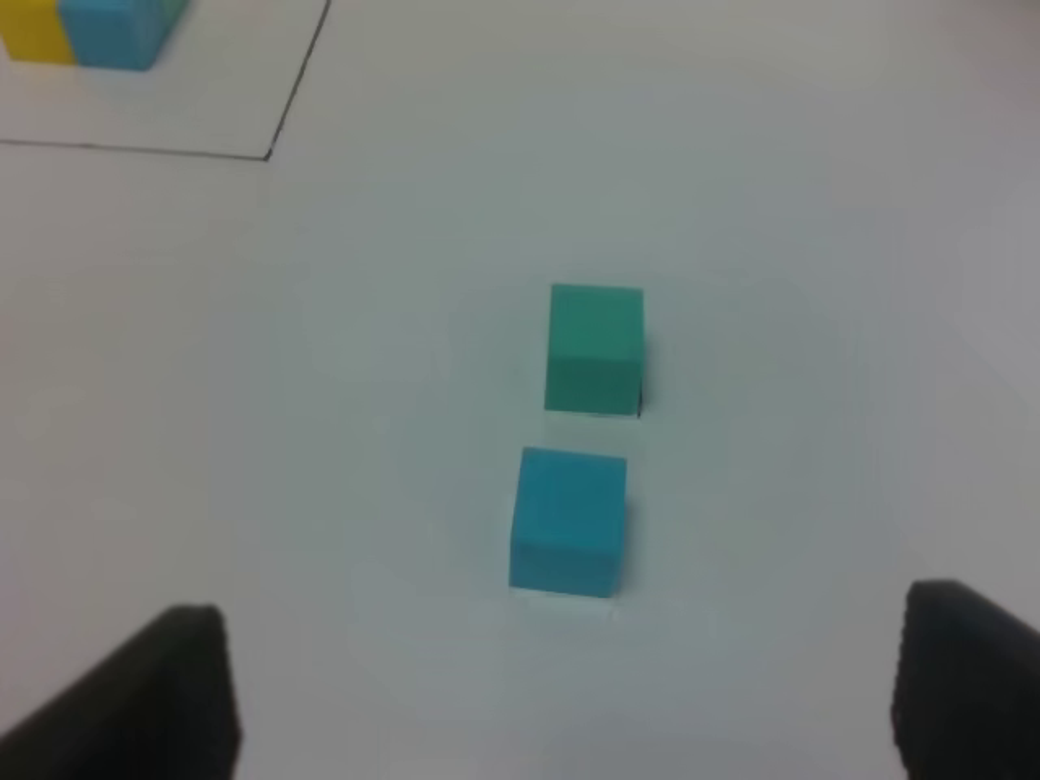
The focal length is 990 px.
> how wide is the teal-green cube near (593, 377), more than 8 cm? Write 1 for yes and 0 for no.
0
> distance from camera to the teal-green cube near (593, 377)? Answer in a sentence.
Seen from the camera, the teal-green cube near (593, 377) lies at a depth of 41.6 cm.
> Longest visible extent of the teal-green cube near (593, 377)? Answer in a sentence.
The actual length of the teal-green cube near (593, 377) is close to 5.5 cm.
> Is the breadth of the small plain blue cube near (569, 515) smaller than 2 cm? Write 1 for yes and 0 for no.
0
